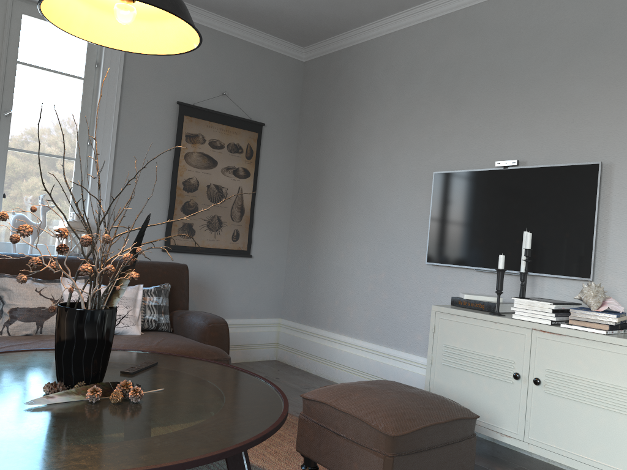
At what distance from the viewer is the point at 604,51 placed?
2.83 metres

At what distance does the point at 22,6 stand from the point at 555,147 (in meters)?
3.38

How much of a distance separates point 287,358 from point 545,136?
2713 mm

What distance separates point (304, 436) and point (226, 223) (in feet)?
7.95

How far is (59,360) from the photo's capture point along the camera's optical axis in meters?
1.67

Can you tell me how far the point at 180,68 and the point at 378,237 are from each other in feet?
6.47

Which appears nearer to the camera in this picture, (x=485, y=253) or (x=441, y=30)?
(x=485, y=253)

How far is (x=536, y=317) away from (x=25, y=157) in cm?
319

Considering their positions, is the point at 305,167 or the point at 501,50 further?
the point at 305,167

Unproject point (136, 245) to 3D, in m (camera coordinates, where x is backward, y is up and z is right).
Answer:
(-1.80, -0.05, -0.59)

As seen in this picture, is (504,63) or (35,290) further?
(504,63)

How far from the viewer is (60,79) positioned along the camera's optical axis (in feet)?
11.9

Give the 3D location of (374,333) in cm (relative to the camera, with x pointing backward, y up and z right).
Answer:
(-391, -74, 44)

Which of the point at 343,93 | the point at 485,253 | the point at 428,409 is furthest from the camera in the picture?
the point at 343,93

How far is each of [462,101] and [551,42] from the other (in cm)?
62

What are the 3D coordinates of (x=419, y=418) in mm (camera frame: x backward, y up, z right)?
(-2006, -691, 393)

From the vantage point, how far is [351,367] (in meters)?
4.00

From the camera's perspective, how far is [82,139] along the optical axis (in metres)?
3.73

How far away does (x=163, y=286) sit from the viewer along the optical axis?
10.9 feet

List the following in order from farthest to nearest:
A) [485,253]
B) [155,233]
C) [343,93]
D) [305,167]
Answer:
[305,167], [343,93], [155,233], [485,253]

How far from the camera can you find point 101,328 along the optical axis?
1.68 meters

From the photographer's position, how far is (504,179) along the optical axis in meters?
3.17

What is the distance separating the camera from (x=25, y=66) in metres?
3.50
